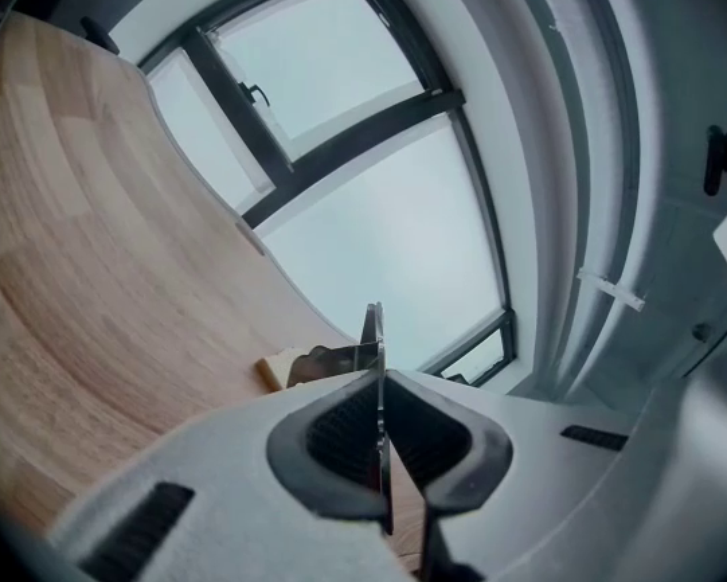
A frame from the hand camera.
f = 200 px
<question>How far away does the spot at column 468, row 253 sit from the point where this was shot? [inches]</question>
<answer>approx. 47.3 inches</answer>
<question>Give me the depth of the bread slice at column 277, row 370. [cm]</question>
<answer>approx. 31.6 centimeters</answer>
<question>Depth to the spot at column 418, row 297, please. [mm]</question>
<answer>approx. 1280 millimeters</answer>
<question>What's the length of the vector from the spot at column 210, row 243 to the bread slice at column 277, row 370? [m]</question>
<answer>approx. 0.281 meters</answer>
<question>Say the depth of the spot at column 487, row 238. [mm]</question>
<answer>approx. 1178 millimeters</answer>
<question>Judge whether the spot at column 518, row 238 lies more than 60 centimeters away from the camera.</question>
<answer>yes</answer>
